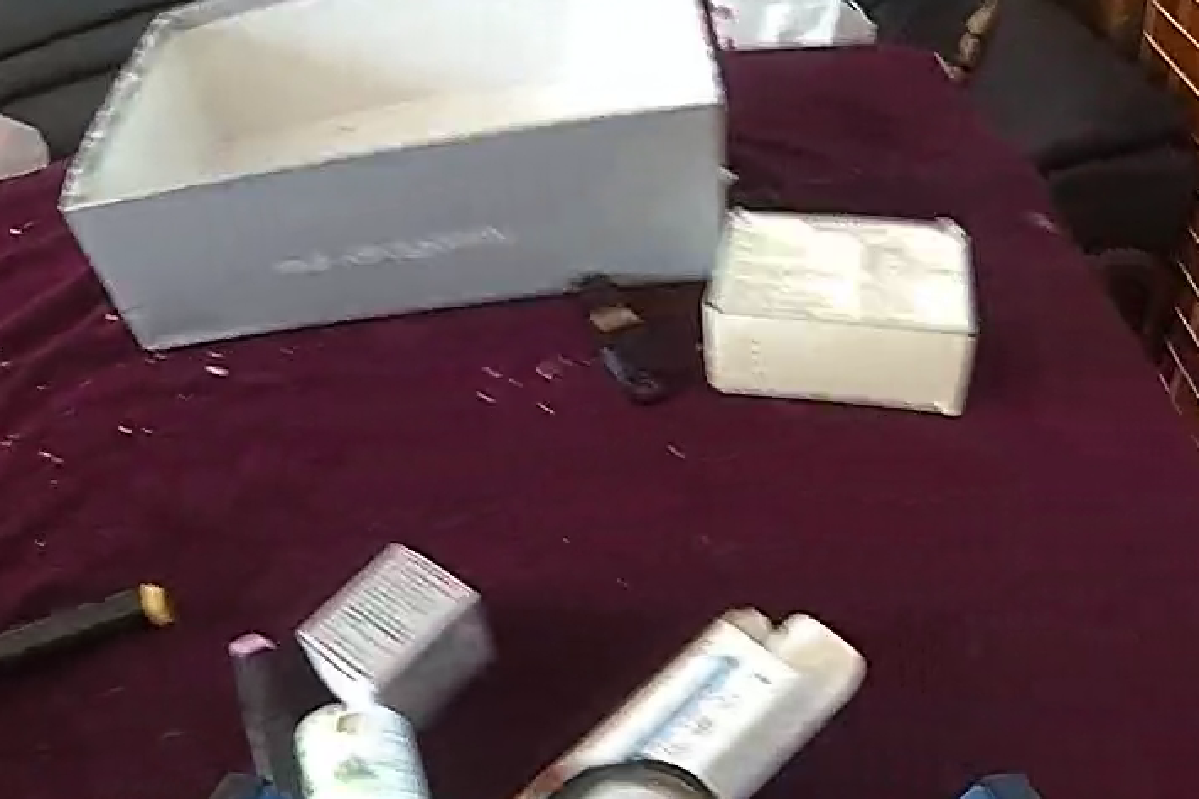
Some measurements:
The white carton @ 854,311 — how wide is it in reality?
The white carton @ 854,311 measures 104 mm across.
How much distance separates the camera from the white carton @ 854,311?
Looking through the camera, the white carton @ 854,311 is about 382 mm away.
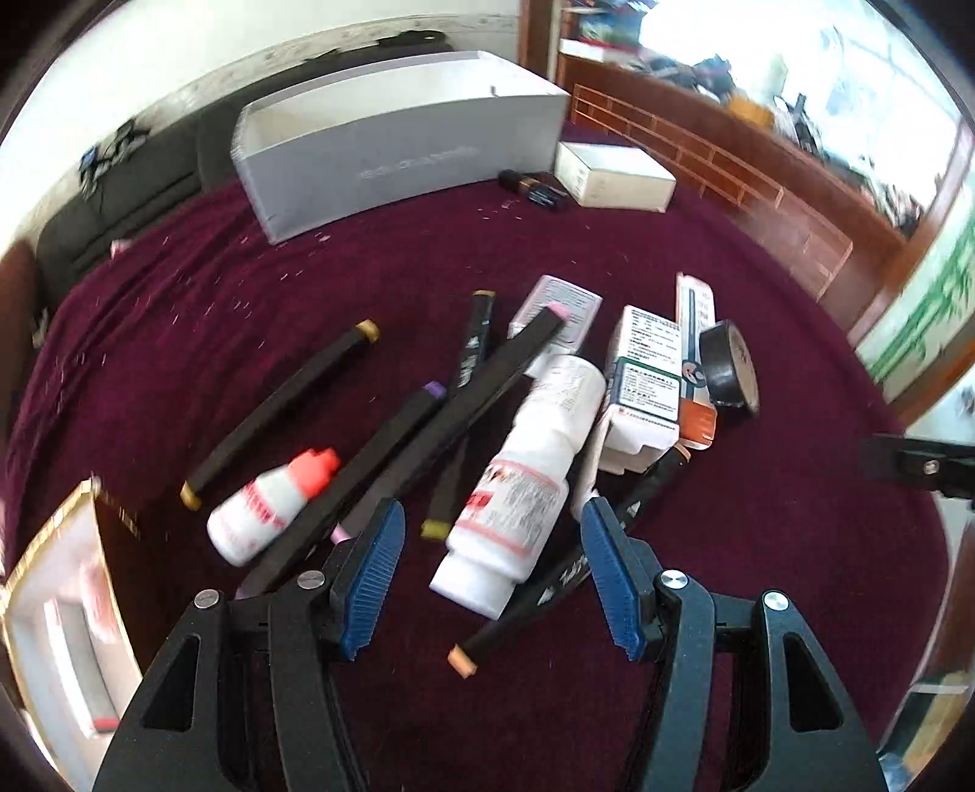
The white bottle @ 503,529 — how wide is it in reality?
The white bottle @ 503,529 measures 33 mm across.
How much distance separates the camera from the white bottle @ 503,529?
Looking through the camera, the white bottle @ 503,529 is about 130 mm away.
